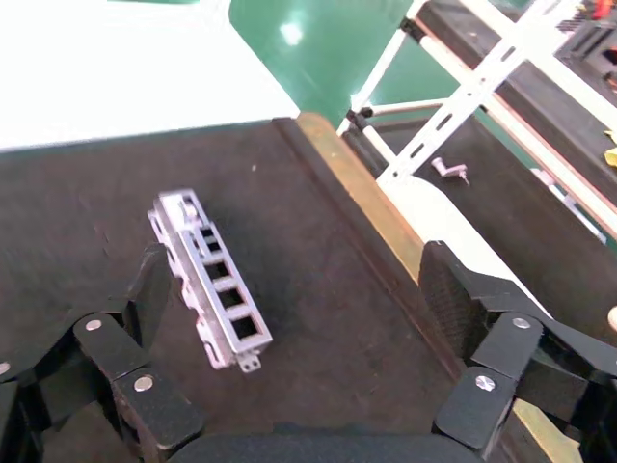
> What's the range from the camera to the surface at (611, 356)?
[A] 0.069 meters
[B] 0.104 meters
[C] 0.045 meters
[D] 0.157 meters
[B] 0.104 meters
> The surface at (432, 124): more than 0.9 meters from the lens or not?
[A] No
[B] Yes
[A] No
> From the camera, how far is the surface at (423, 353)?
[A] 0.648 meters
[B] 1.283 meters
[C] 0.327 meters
[C] 0.327 meters
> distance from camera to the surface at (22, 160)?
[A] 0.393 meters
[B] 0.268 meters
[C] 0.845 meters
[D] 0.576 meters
[B] 0.268 meters
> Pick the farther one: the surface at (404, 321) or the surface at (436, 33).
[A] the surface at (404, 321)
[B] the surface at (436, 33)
[B] the surface at (436, 33)
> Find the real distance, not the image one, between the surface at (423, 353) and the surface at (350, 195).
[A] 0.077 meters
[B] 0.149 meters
[B] 0.149 meters
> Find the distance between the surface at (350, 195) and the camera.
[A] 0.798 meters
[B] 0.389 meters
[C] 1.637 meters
[B] 0.389 meters
